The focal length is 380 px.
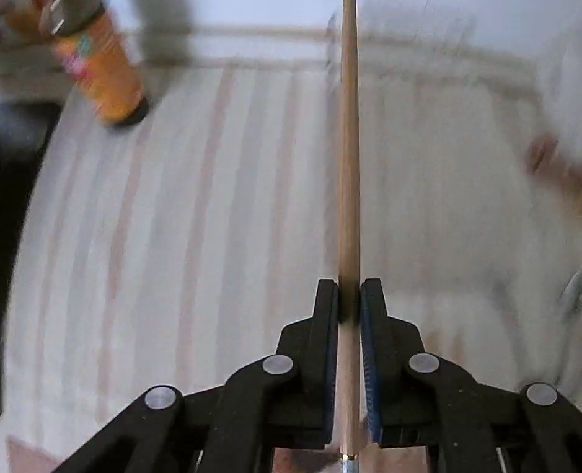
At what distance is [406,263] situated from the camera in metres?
0.331

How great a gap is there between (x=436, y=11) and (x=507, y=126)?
159 mm

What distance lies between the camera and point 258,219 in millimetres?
346

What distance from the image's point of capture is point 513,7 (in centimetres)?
27.8

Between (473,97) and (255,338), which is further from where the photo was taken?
(473,97)

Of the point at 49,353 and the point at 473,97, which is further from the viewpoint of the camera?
the point at 473,97

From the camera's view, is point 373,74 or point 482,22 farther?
point 373,74

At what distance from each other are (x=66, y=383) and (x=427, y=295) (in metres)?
0.351

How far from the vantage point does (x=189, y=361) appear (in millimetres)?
310

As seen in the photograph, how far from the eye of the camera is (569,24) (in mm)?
272

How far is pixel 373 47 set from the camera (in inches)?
14.32

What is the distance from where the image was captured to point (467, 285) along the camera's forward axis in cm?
32.3

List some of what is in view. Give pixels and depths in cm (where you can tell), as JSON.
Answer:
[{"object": "orange bottle", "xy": [101, 61], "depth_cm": 28.0}, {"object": "wooden chopstick", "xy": [349, 142]}, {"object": "striped cloth", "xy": [194, 204], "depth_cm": 35.1}]

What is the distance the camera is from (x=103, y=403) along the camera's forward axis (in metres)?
0.296

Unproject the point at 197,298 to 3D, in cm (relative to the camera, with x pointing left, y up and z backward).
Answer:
(8.3, -5.5, -32.5)

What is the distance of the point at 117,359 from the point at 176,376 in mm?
59

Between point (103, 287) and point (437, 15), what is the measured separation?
420mm

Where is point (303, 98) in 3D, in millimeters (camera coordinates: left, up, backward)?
(-11, 145, -384)
